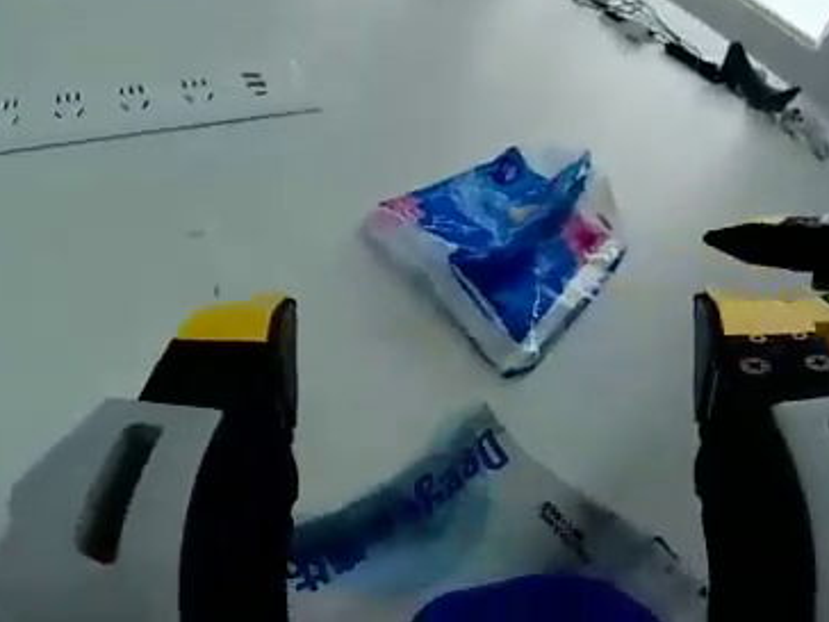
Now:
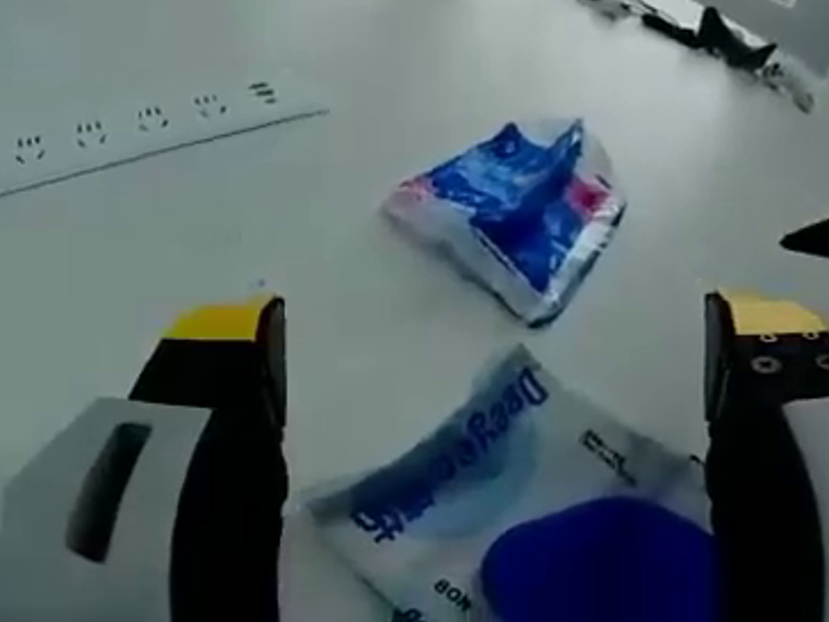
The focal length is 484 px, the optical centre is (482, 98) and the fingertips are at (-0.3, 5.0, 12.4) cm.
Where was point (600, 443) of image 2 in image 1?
[558, 516]
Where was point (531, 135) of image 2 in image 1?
[534, 163]
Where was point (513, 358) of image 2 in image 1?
[475, 419]
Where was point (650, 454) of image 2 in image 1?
[611, 532]
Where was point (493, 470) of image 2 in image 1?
[436, 532]
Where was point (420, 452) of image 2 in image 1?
[359, 508]
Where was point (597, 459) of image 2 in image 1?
[553, 532]
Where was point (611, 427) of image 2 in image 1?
[572, 501]
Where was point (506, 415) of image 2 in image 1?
[459, 478]
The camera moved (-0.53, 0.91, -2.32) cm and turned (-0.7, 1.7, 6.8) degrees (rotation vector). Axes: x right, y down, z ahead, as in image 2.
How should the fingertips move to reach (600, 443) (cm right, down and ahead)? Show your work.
Same point in image 1: (558, 516)
Lens distortion: too large to triangulate
Depth by eye ≈ 14.7 cm
Right of the camera ≈ 4.5 cm
Down from the camera ≈ 13.2 cm
From the fingertips = (right, down, depth) − fingertips = (4.5, 13.2, 14.7) − (-0.3, 5.0, 12.4) = (4.8, 8.2, 2.3) cm
Between the fingers? no
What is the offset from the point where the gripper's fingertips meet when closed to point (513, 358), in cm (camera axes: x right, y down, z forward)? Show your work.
Same point in image 1: (475, 419)
Lens distortion: too large to triangulate
Depth by eye ≈ 16.1 cm
Right of the camera ≈ 1.2 cm
Down from the camera ≈ 9.7 cm
From the fingertips = (right, down, depth) − fingertips = (1.2, 9.7, 16.1) − (-0.3, 5.0, 12.4) = (1.5, 4.7, 3.7) cm
Between the fingers? no
